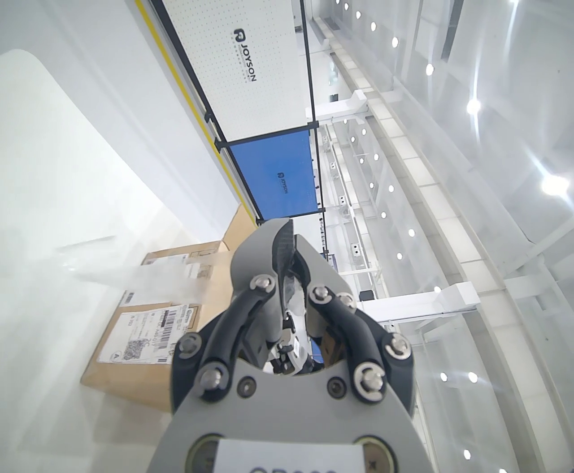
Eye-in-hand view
Query: Give me the range from the camera to the spot at pixel x=294, y=197. A rough figure will do. Say it as you would aloud.
Result: three hundred twenty-four centimetres
Query: In this picture, how far from the camera is the spot at pixel x=228, y=149? A rough figure will do. Say it as you would aloud.
Result: two hundred forty-eight centimetres
Query: How far is the spot at pixel x=459, y=73 from me, looking through this camera? A rough figure will do. Say it as you would aloud.
Result: four hundred thirteen centimetres
Query: Estimate how far from the lens the spot at pixel x=343, y=317 is. A rough figure will do. Say it as you would aloud.
Result: eight centimetres
